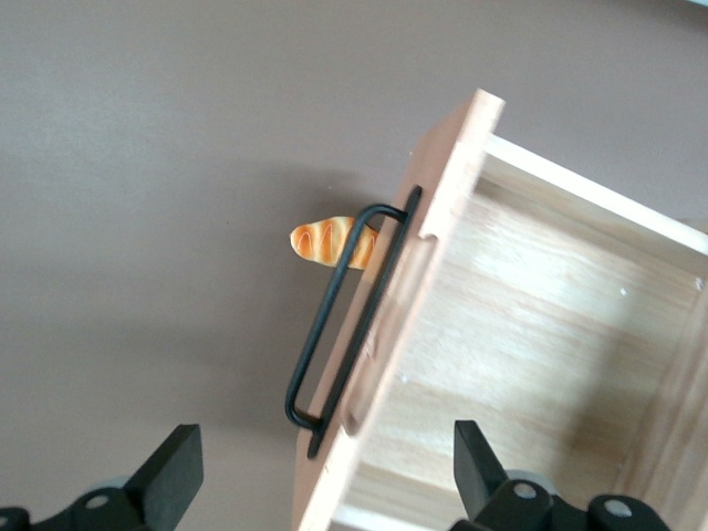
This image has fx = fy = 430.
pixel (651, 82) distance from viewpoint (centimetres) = 58
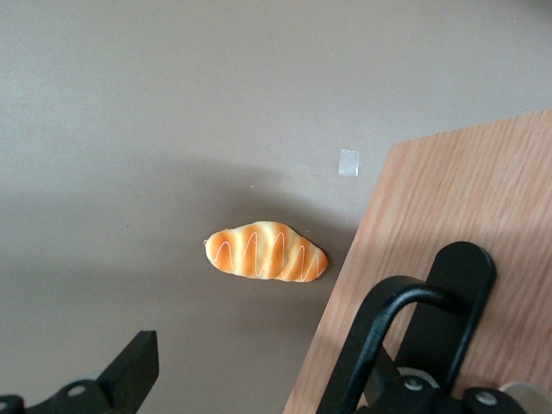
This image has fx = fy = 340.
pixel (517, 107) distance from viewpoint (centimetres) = 45
